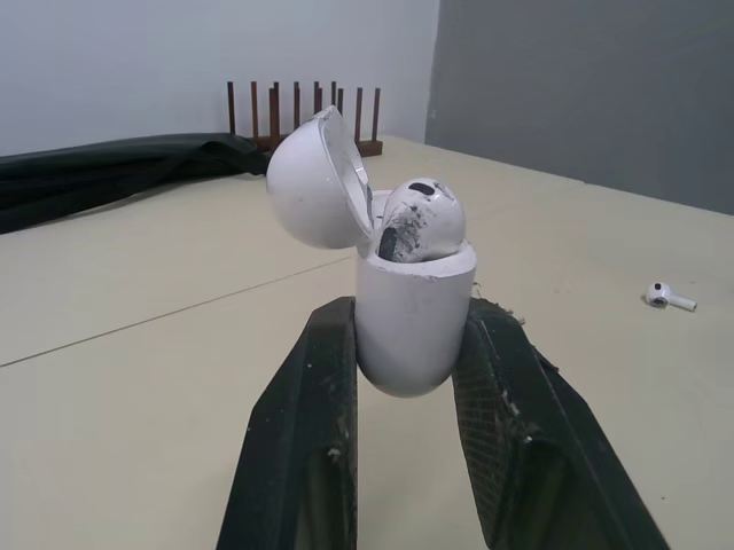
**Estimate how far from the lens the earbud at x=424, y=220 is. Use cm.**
7.3 cm

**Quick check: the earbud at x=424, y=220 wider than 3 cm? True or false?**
false

